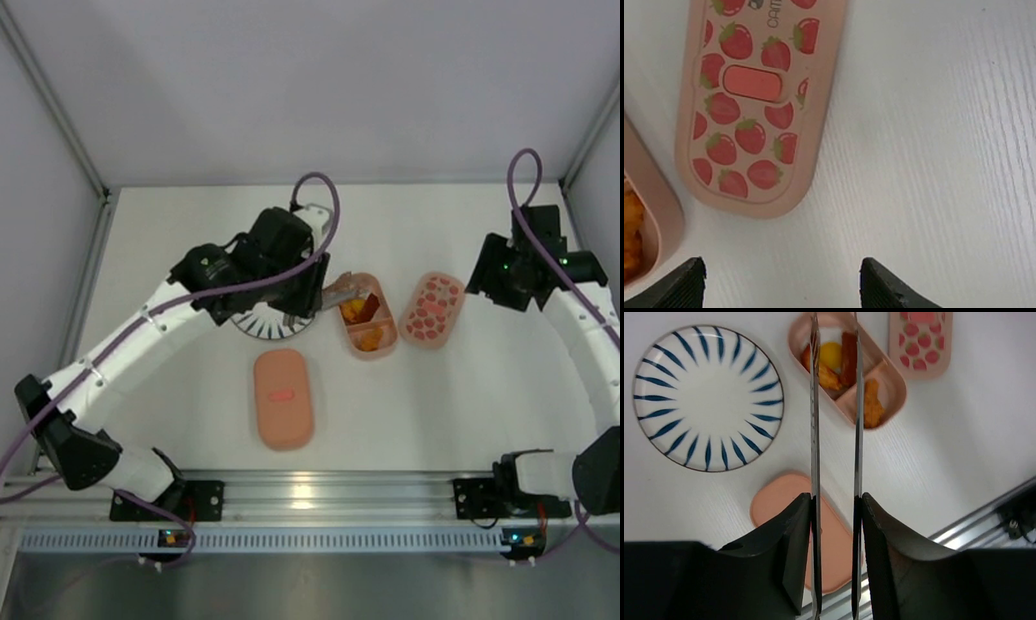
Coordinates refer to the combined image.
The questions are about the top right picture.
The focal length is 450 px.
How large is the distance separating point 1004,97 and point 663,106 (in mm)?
230

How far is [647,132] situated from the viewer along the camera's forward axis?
0.33 metres

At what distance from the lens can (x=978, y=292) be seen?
0.31 metres

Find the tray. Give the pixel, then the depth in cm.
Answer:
(658, 209), 30.6 cm

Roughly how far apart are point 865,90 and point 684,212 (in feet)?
0.54

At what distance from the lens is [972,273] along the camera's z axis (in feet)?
1.02

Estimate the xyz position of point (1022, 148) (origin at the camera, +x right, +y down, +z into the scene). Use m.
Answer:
(0.119, -0.003, 0.293)

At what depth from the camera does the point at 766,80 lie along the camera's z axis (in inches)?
11.93

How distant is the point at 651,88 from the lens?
326 millimetres

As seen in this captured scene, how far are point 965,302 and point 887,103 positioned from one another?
149mm

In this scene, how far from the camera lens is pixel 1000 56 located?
286 millimetres

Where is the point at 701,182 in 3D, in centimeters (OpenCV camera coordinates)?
(-9.4, 2.1, 32.4)

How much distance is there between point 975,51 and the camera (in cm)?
28.7

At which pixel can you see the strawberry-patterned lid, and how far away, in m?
(761, 70), 0.302 m

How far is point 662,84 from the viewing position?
0.32 meters

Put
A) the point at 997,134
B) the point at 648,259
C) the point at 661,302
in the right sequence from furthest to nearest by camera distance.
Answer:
the point at 648,259 > the point at 997,134 > the point at 661,302

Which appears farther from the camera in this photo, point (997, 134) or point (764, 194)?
point (764, 194)

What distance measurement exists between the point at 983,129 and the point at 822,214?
0.12 meters

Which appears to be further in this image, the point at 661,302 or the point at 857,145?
the point at 857,145
